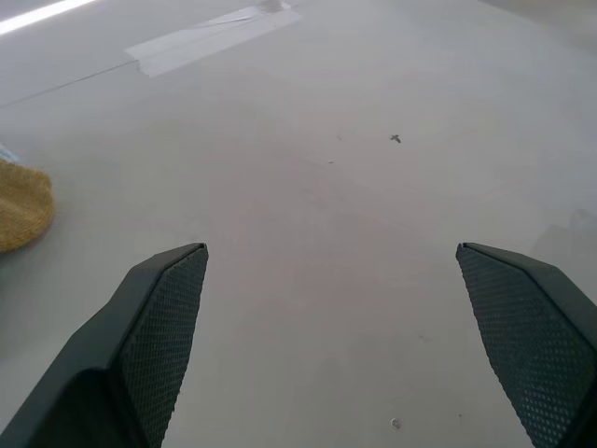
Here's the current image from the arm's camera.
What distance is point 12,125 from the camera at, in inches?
9.6 in
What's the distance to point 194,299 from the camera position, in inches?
3.6 in
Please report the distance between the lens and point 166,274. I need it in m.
0.074 m
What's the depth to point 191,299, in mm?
89 mm
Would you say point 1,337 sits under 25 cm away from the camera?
yes
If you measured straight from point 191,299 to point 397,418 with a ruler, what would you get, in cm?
6.3 cm
